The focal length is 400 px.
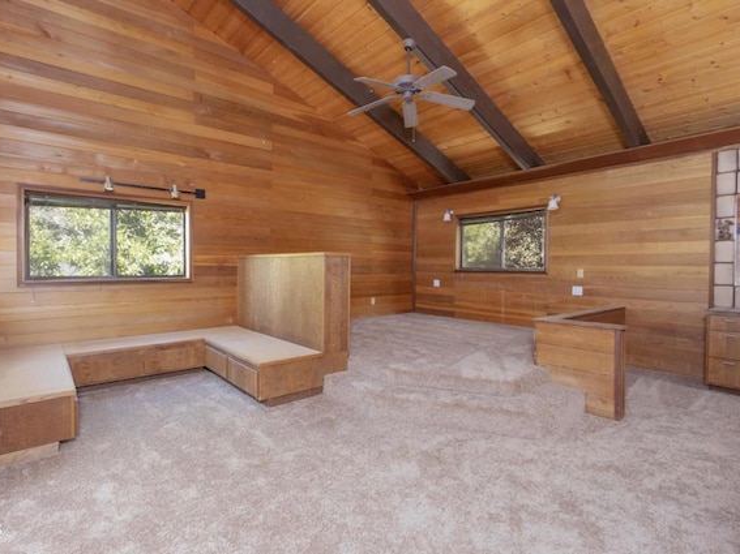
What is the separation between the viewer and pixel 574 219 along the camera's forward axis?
5336 millimetres

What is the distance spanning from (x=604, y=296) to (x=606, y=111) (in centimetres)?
219

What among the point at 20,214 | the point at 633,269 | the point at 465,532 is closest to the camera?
the point at 465,532

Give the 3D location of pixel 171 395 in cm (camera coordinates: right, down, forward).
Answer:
(-188, 113, 377)

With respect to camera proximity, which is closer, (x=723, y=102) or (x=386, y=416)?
(x=386, y=416)

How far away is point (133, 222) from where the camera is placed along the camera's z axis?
182 inches

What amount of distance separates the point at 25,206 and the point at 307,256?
9.52 feet

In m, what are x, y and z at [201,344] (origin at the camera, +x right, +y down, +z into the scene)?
(-1.89, 0.76, 4.46)

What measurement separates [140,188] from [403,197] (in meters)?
4.26

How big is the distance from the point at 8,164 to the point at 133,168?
42.3 inches

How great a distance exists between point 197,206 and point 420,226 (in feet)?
12.7

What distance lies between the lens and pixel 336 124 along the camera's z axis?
246 inches

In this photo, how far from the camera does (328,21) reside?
15.0 ft

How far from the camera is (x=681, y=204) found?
446 centimetres

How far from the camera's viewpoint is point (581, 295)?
5.28m

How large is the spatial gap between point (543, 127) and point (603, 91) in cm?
103

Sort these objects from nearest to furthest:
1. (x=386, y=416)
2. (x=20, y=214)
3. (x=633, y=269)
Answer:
(x=386, y=416) < (x=20, y=214) < (x=633, y=269)

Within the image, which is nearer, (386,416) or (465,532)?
(465,532)

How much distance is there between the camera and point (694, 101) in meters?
4.08

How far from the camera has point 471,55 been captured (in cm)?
437

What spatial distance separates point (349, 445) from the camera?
2.79m

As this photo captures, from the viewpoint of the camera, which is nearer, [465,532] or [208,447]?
[465,532]

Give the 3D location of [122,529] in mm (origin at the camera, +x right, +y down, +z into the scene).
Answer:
(-1180, 1204, 1888)
